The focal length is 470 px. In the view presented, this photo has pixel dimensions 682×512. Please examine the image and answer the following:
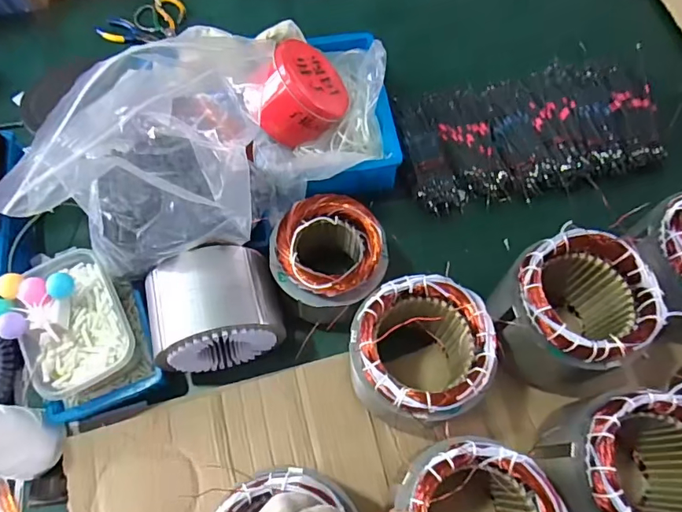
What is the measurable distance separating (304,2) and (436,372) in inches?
31.87

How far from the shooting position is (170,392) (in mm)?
625

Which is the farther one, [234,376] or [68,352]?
[234,376]

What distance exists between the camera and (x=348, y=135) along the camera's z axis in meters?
0.716

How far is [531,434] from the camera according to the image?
595 millimetres

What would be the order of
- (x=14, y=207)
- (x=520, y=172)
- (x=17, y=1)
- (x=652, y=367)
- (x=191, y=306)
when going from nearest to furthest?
(x=14, y=207) → (x=191, y=306) → (x=652, y=367) → (x=520, y=172) → (x=17, y=1)

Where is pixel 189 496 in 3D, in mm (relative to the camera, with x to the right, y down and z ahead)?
(-185, 293, 564)

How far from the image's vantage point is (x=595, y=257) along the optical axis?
1.873 ft

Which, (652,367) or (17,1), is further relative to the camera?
(17,1)

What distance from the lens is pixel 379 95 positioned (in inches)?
28.55

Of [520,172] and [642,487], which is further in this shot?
[520,172]

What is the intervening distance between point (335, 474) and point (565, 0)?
1010 millimetres

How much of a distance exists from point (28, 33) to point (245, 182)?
2.724 feet

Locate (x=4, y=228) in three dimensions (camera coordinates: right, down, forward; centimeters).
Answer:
(-48.0, -3.9, 64.3)

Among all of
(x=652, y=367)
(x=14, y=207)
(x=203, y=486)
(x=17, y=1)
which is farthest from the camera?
(x=17, y=1)

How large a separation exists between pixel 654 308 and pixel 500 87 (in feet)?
1.499

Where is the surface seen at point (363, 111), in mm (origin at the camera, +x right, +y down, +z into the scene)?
(33, -217, 712)

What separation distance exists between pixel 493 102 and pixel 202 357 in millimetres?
609

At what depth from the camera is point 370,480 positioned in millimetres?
572

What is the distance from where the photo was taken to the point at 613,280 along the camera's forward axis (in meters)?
0.565

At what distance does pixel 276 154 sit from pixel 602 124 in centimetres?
52.7

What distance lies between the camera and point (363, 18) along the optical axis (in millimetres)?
960

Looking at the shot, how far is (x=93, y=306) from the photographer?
1.902 ft
